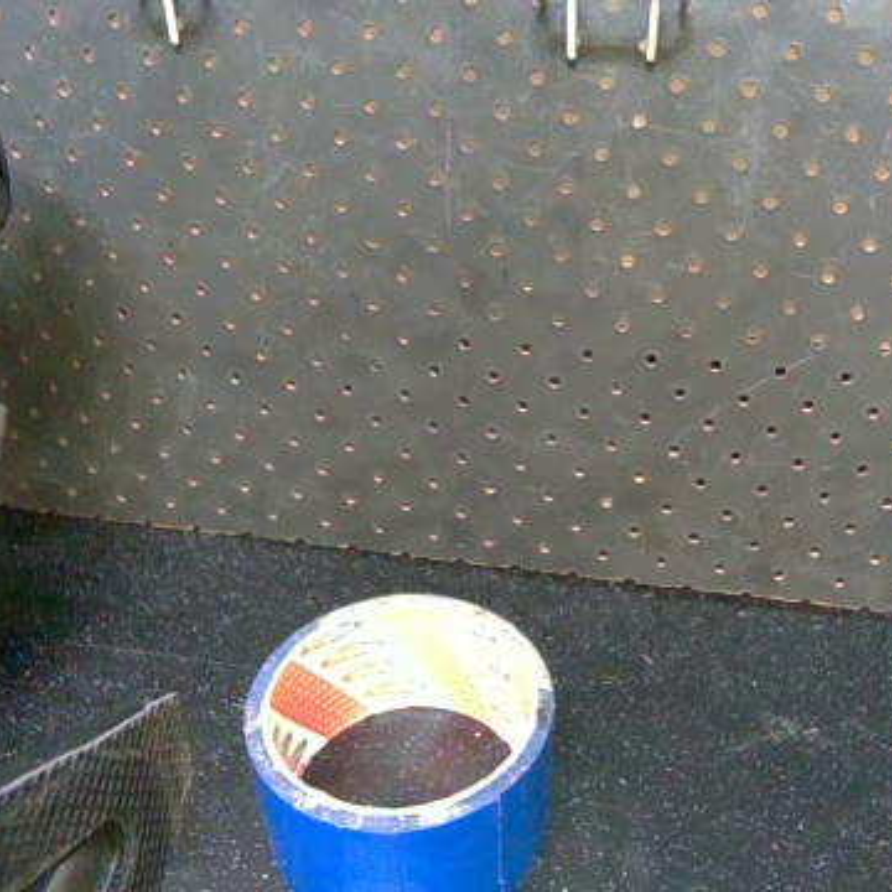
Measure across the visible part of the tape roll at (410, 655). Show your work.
True span ~ 8.3 cm
Opposite edges: (249, 743), (546, 743)
Apparent span = 546 - 249 = 297 px
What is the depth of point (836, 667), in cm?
33.1
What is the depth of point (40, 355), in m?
0.380
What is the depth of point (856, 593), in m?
0.356
